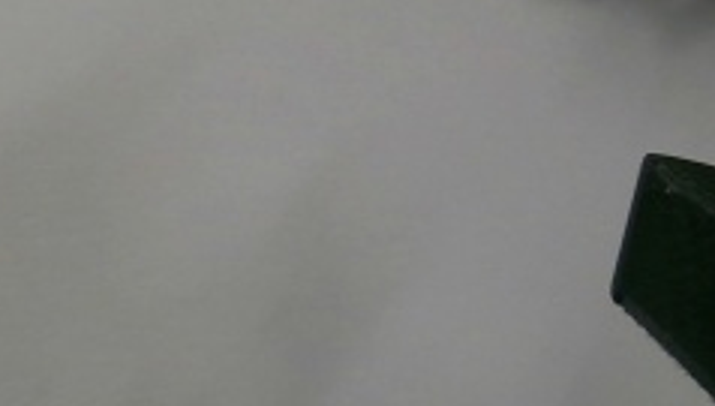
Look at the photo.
Q: For the spot at pixel <265, 383> and the spot at pixel <434, 245>, which is farther from the camera?
A: spot at pixel <434, 245>
Q: How far off is the spot at pixel <434, 245> from the spot at pixel <536, 398> (cm)? No need to be exact. Just the number.
A: 5
Q: I'd like the distance from the camera to the spot at pixel <283, 377>. Measure in cm. No need to be exact. Just the number.
A: 18
Q: How much extra distance from the camera does the spot at pixel <542, 193> have compared with the spot at pixel <280, 377> (cm)? No need to be exact. Just the number.
A: 4
Q: How far back from the lens is the spot at pixel <16, 347> (cm)? No need to be exact. Just the number.
A: 17
Q: Checking: how far is the spot at pixel <542, 193> from the spot at pixel <265, 383> (cm)? No need to be exact. Just the number.
A: 11
Q: Report the depth value at the spot at pixel <536, 398>. Measure in cm. No need to be exact. Just the number.
A: 19
